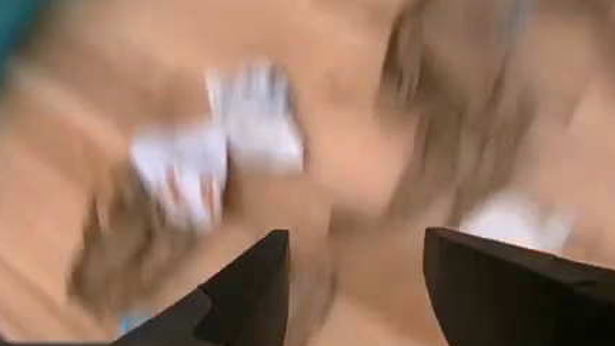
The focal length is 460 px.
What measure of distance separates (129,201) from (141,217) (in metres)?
0.016

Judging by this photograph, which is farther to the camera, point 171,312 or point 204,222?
point 204,222

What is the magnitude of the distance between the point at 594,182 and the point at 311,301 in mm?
189

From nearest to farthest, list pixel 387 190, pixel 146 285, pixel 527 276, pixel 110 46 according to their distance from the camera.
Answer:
pixel 527 276, pixel 387 190, pixel 146 285, pixel 110 46

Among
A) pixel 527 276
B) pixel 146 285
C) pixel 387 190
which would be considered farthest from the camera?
pixel 146 285

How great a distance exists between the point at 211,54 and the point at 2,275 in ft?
0.864

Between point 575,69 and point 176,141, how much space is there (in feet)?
0.917

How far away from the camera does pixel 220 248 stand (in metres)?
0.340

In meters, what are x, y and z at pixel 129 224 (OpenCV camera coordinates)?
(-0.132, 0.038, 0.342)

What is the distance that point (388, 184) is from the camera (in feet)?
1.012

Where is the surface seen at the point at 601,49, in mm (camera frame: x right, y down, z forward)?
(179, -76, 276)

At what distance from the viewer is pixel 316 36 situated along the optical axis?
1.096 ft

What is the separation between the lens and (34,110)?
40.6 centimetres

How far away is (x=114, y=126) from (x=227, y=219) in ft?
0.424

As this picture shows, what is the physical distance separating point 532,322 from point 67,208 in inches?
15.50

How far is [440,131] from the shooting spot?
0.954 ft

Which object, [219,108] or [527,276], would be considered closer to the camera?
[527,276]

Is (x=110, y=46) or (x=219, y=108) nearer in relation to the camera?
(x=219, y=108)

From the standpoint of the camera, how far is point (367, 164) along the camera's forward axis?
31.4cm

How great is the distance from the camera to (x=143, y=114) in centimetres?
37.2

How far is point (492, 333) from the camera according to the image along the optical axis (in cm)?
7.3

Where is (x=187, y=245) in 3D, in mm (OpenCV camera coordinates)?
(-88, 53, 341)

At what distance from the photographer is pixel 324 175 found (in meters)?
0.322
